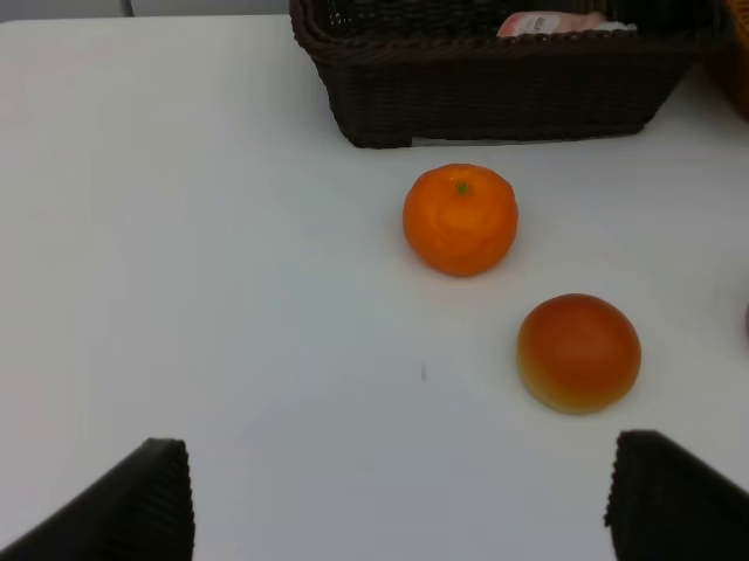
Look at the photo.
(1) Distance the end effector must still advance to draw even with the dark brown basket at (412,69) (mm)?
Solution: 354 millimetres
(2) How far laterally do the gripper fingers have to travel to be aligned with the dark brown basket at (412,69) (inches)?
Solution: right by 0.7 inches
